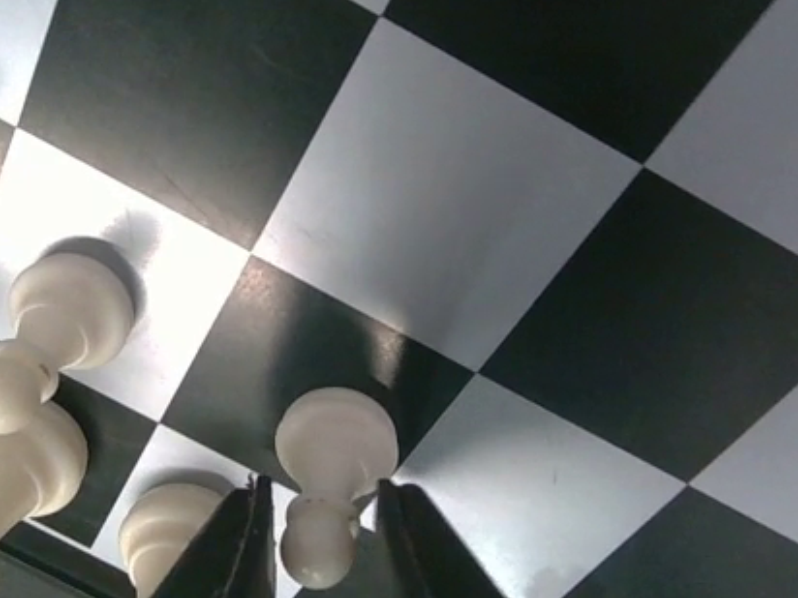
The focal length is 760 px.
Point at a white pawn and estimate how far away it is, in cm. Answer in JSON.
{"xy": [337, 446], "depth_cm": 9.4}
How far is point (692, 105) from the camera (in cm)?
7.5
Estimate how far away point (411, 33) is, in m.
0.077
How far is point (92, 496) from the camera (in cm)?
11.6
